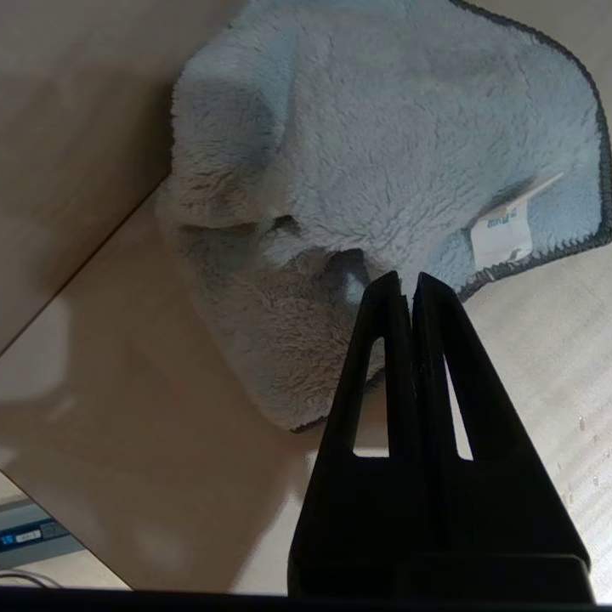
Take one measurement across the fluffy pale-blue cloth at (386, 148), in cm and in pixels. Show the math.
Actual size ≈ 13.6 cm
Endpoints: (182, 274), (558, 43)
Size in the image = sqrt((558 - 182)^2 + (274 - 43)^2) = 441 px
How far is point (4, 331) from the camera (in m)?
0.185
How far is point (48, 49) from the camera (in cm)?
10.6
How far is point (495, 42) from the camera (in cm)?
15.7
